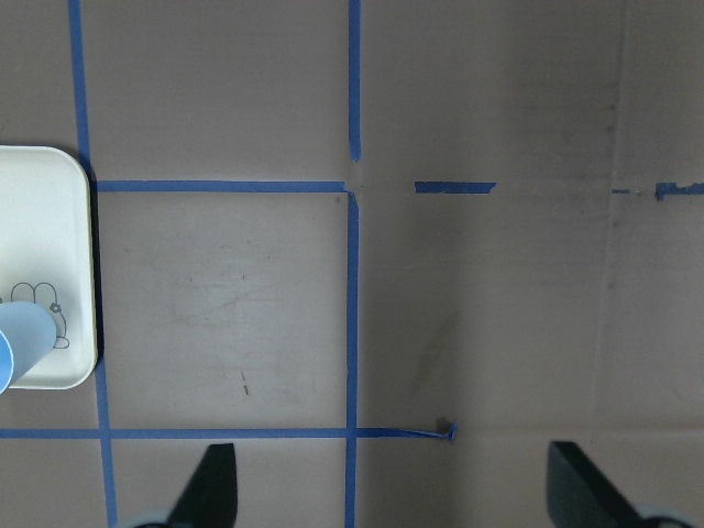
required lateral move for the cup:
Left.
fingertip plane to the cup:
27 cm.
